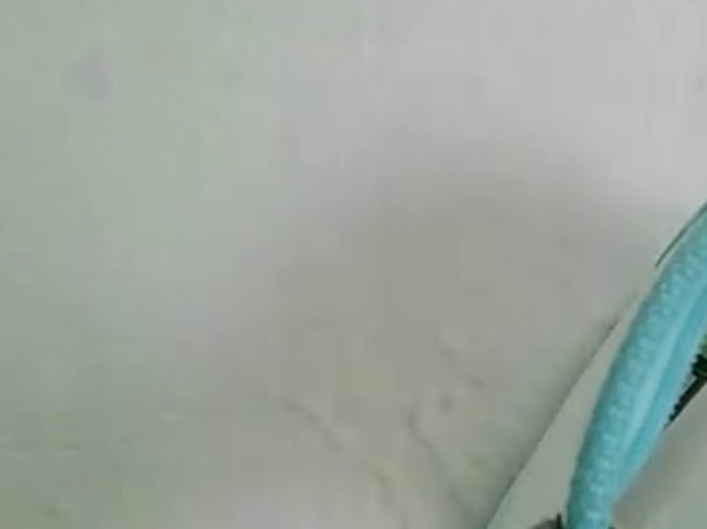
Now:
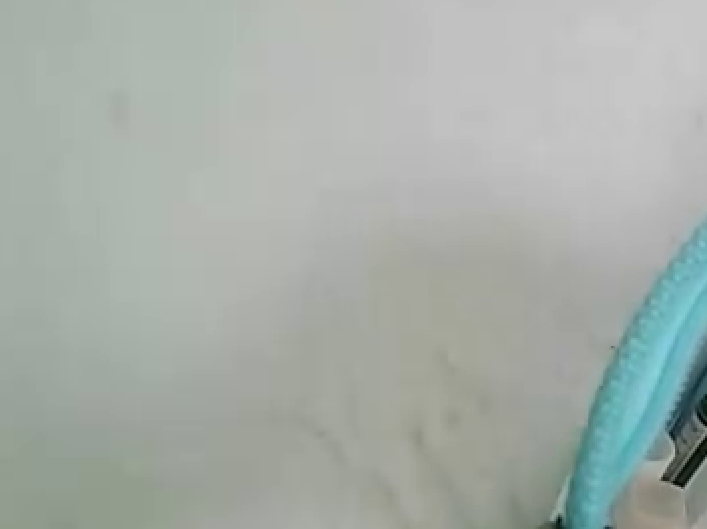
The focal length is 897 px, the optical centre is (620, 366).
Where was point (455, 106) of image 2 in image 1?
[443, 69]
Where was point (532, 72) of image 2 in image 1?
[524, 32]
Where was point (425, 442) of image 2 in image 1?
[418, 426]
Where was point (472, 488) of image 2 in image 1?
[468, 473]
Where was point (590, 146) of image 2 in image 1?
[586, 112]
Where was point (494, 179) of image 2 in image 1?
[486, 148]
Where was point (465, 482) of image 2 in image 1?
[459, 467]
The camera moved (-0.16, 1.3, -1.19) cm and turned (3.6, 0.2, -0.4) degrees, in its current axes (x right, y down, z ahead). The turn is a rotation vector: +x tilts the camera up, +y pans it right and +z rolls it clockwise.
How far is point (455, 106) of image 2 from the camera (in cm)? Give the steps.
In image 1: (443, 69)
Lens distortion: small
Corrected for the turn = (443, 69) rotated by (-3.6, -0.2, 0.4) degrees = (445, 129)
Parallax in y = 129 - 106 = 23 px
Pixels from centre = 129 - 366 = -237 px
Depth = (focal length * move down - pixels from centre * move ahead) / parallax = (897 * 1.3 - (-237) * (-1.19)) / 23 = (1166.1 - 282.03) / 23 = 884.07 / 23 = 38.4 cm
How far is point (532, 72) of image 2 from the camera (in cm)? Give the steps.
In image 1: (524, 32)
Lens distortion: small
Corrected for the turn = (524, 32) rotated by (-3.6, -0.2, 0.4) degrees = (525, 94)
Parallax in y = 94 - 72 = 22 px
Pixels from centre = 94 - 366 = -272 px
Depth = (focal length * move down - pixels from centre * move ahead) / parallax = (897 * 1.3 - (-272) * (-1.19)) / 22 = (1166.1 - 323.68) / 22 = 842.42 / 22 = 38.3 cm
